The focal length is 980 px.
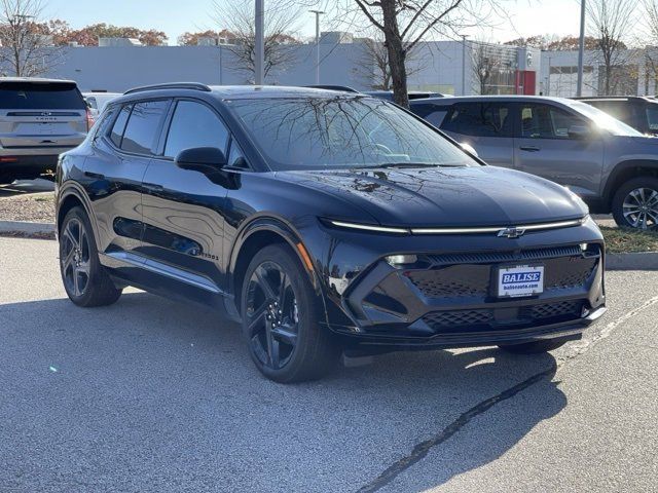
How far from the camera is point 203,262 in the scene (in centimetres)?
639

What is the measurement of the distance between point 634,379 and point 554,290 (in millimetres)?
908

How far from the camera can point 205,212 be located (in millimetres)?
6312

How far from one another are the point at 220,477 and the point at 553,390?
2.19m

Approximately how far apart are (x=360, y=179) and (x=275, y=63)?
156 feet

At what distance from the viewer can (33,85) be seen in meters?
16.9

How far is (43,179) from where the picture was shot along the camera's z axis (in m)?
18.1

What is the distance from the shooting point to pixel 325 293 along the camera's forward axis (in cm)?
527

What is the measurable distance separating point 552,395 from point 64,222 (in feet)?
15.4

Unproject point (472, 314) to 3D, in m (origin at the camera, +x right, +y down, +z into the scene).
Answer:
(0.76, 0.36, 5.19)

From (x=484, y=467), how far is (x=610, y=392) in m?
1.45

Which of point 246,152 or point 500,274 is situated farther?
point 246,152

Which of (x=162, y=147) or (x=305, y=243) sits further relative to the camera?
(x=162, y=147)

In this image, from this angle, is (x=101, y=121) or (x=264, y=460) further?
(x=101, y=121)

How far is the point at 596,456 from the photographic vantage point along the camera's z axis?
4.57m

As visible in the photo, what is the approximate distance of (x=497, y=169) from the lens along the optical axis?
6.49m

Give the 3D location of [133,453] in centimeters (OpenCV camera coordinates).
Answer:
(-94, 99, 469)

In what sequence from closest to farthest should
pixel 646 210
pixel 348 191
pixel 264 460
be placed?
pixel 264 460, pixel 348 191, pixel 646 210

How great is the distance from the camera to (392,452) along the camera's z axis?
4.66 m

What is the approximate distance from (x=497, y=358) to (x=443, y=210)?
1504mm

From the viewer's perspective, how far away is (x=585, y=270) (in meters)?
5.58

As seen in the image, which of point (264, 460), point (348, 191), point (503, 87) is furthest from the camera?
point (503, 87)

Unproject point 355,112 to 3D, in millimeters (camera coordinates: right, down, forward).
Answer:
(185, -945, 6891)
